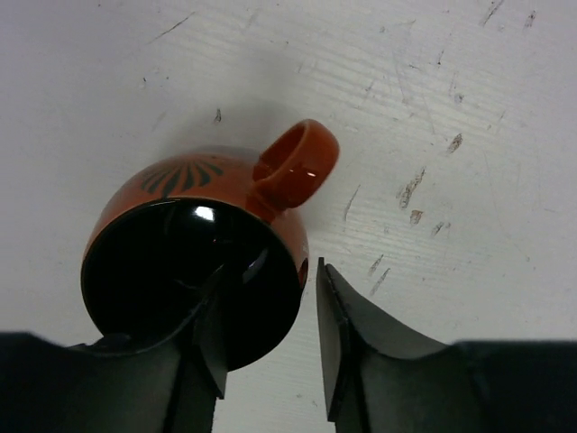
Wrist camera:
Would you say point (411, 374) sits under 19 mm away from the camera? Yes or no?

no

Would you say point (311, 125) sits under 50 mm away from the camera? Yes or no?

no

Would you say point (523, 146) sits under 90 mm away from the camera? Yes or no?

no

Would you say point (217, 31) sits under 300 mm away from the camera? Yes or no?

yes

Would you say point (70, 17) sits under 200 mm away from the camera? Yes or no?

yes

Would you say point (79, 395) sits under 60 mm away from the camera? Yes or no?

yes

